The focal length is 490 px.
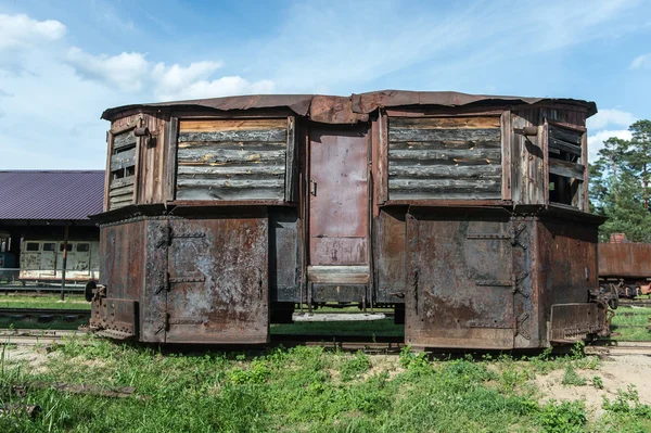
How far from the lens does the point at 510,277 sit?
662 centimetres

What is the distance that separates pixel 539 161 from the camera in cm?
695

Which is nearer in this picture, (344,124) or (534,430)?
(534,430)

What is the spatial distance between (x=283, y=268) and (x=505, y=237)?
312 cm

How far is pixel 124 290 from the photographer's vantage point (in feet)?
24.3

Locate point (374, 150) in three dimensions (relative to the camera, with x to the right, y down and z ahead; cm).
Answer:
(73, -97, 720)

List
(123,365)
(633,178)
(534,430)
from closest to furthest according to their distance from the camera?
(534,430) < (123,365) < (633,178)

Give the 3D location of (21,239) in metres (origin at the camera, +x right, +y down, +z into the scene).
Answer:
(-15.87, 1.19, 25.55)

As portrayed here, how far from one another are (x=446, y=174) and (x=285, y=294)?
2865mm

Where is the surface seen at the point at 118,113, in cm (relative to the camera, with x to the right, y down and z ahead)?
(-330, -165, 783)

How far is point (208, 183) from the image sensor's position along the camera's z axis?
7.12 meters

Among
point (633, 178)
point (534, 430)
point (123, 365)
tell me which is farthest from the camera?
point (633, 178)

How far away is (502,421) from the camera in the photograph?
15.7 feet

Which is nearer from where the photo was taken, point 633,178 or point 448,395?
point 448,395

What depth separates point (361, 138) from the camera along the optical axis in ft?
24.4

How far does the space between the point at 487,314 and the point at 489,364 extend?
0.65 m

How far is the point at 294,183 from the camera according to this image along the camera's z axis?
23.2ft

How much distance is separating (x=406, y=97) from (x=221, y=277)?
12.1 ft

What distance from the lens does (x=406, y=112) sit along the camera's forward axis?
7.07 metres

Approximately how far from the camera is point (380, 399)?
5168mm

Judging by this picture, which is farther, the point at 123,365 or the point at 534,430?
the point at 123,365

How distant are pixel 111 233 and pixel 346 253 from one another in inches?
153

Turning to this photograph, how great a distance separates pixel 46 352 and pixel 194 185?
3.38m
